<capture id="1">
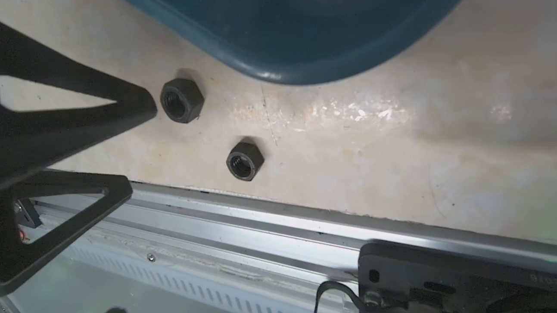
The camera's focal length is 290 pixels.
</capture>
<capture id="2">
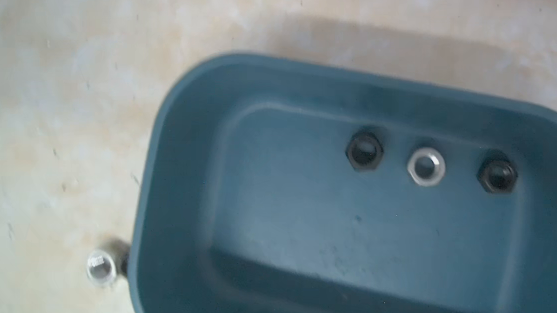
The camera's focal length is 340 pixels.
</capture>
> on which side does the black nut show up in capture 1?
Left
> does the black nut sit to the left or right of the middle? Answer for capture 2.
Right
